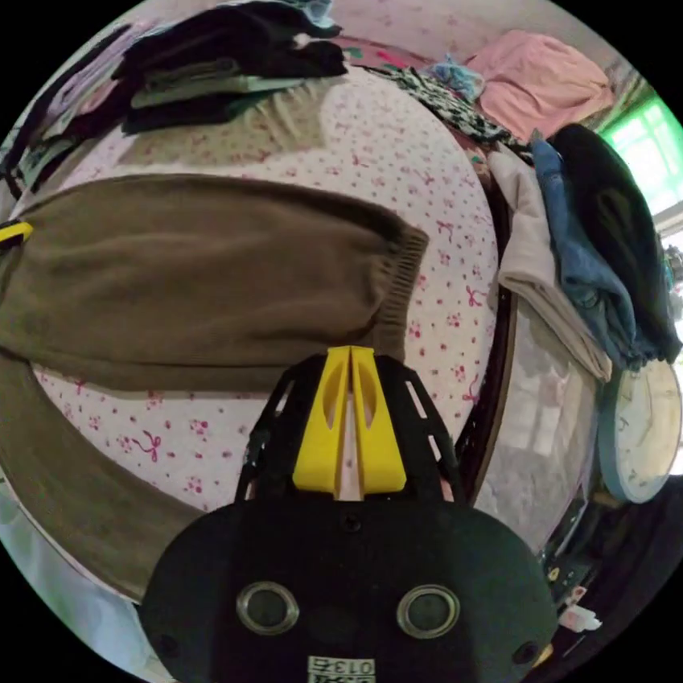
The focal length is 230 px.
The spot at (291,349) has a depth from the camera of 17.4 cm.
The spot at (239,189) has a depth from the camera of 18.7 cm.
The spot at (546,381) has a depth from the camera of 19.5 cm.
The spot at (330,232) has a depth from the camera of 19.5 cm.
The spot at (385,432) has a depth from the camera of 7.2 cm.
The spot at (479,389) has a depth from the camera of 20.3 cm.
